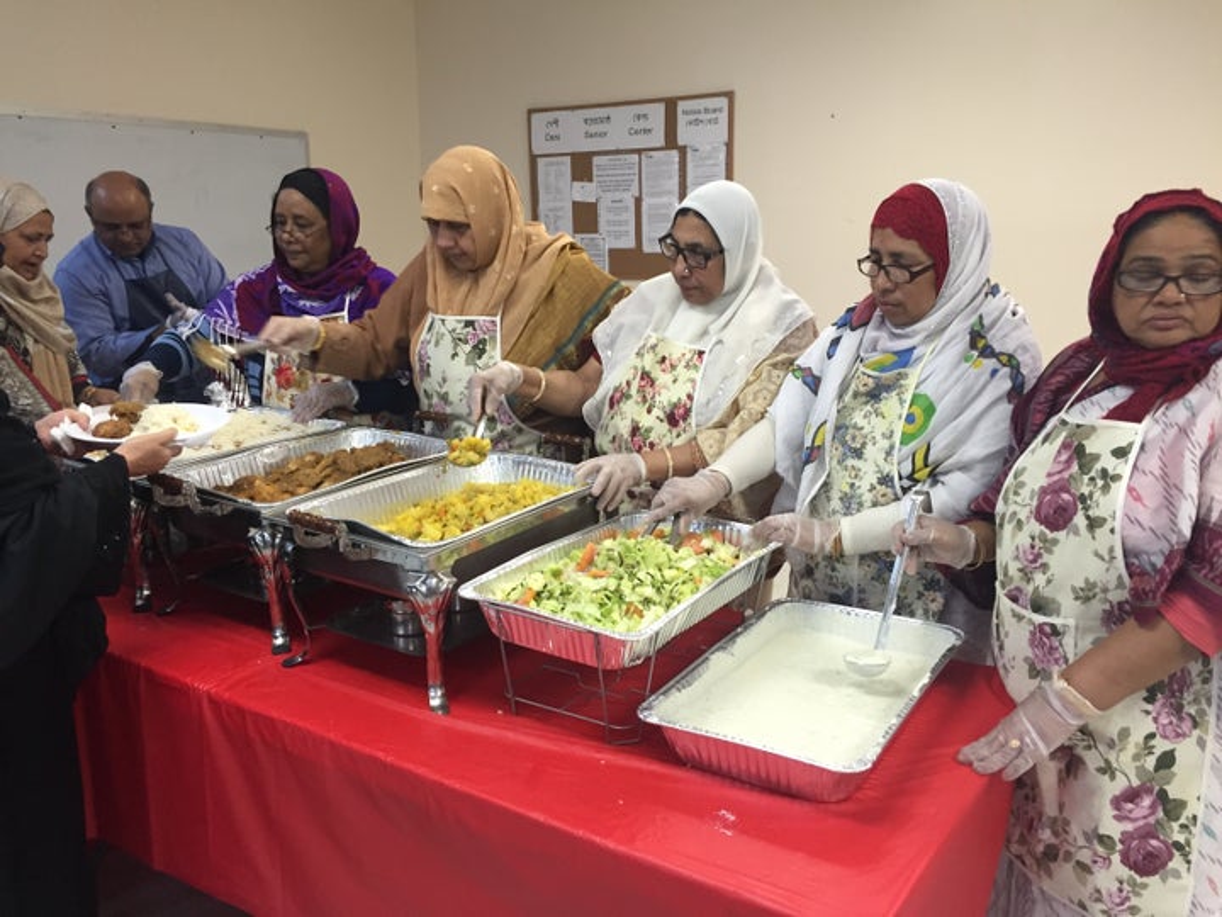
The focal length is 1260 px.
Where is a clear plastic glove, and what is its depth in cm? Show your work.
Position in the image: (1029, 731)
Edge pixels: (973, 770), (1081, 697)
Size in the image = sqrt((1081 - 973)^2 + (770 - 697)^2) = 130 px
Physical size ≈ 15.7 cm
Distance = focal length * physical size / size in the image = 1260 * 15.7 / 130 = 152.2 cm
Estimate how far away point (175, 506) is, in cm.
203.6
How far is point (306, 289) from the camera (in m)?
2.690
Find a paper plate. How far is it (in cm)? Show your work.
Position in the image: (158, 420)
Edge pixels: (65, 432), (228, 418)
Size in the image = sqrt((228 - 65)^2 + (432 - 418)^2) = 164 px
Physical size ≈ 29.4 cm
Distance = focal length * physical size / size in the image = 1260 * 29.4 / 164 = 225.9 cm
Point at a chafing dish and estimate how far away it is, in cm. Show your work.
Position in the image: (425, 564)
Edge pixels: (285, 561), (594, 510)
Size in the image = sqrt((594 - 285)^2 + (561 - 510)^2) = 313 px
Physical size ≈ 45.0 cm
Distance = focal length * physical size / size in the image = 1260 * 45.0 / 313 = 181.2 cm
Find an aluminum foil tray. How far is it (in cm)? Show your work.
Position in the image: (800, 698)
Edge pixels: (664, 732), (959, 641)
Size in the image = sqrt((959 - 664)^2 + (732 - 641)^2) = 309 px
Physical size ≈ 39.3 cm
Distance = focal length * physical size / size in the image = 1260 * 39.3 / 309 = 160.3 cm
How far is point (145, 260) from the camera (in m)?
3.163
